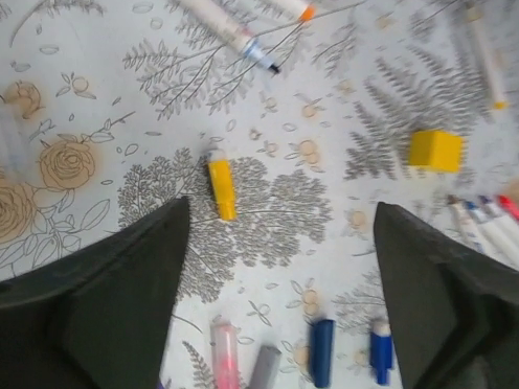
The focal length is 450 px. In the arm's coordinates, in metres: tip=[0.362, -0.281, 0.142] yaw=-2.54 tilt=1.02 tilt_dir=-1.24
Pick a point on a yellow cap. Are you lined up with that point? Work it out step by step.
Yellow cap: at (222, 189)
Spot straight below the gripper: (197, 207)
Error right in the picture ≈ 0.010 m
Error up in the picture ≈ 0.010 m
Picture right, in the arm's axes = (cos(yaw), sin(yaw)) = (cos(-2.54), sin(-2.54)) = (-0.824, -0.566)
Picture up, in the arm's axes = (-sin(yaw), cos(yaw)) = (0.566, -0.824)
Move = error right × picture right + error up × picture up = 0.010 × (-0.824, -0.566) + 0.010 × (0.566, -0.824) = (-0.003, -0.014) m
New position = tip + move = (0.362, -0.281) + (-0.003, -0.014) = (0.359, -0.295) m
Length of the move = √((-0.003)² + (-0.014)²) = 0.014 m
Lined up (within 0.02 m)? 0.014 < 0.02, so yes
